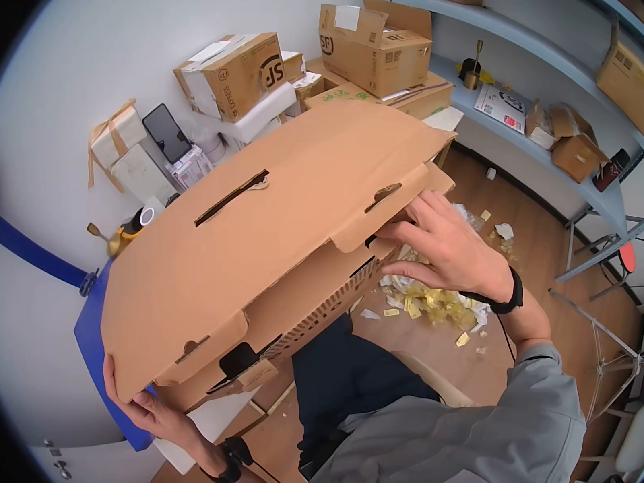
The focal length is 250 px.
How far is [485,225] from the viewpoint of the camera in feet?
4.076

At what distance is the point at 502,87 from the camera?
0.823m

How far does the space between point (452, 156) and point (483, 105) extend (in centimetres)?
74.0

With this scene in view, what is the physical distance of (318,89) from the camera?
657 millimetres

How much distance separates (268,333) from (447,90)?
0.832m

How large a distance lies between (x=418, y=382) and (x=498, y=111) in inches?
41.53

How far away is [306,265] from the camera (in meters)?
0.281

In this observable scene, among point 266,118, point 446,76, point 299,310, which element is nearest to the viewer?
point 299,310

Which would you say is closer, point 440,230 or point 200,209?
point 440,230

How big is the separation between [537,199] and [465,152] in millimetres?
602

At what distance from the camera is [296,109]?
68.1 cm

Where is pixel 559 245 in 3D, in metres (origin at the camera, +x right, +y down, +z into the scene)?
(1.387, 0.029, 0.949)

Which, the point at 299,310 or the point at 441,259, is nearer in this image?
the point at 441,259

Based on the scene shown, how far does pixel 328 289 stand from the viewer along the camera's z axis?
0.275m

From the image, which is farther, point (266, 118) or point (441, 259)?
point (266, 118)

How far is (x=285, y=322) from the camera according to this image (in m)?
0.262

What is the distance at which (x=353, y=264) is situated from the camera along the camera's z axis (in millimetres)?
286

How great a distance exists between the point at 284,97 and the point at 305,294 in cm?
52.4

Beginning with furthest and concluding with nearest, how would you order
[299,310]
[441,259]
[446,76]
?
[446,76]
[299,310]
[441,259]

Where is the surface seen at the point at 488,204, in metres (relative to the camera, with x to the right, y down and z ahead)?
(1.064, -0.240, 1.325)

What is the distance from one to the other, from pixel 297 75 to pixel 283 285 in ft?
2.149

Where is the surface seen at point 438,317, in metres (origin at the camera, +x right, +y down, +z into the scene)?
(0.523, 0.349, 1.003)

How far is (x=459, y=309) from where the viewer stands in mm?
998
